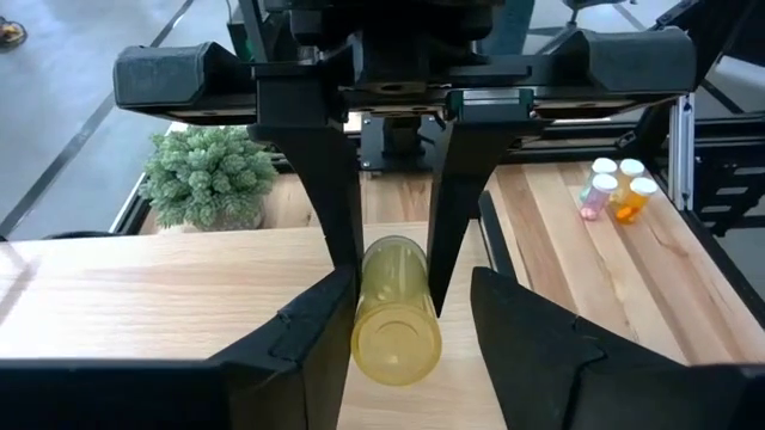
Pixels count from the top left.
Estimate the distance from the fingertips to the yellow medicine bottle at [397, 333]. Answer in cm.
1.8 cm away.
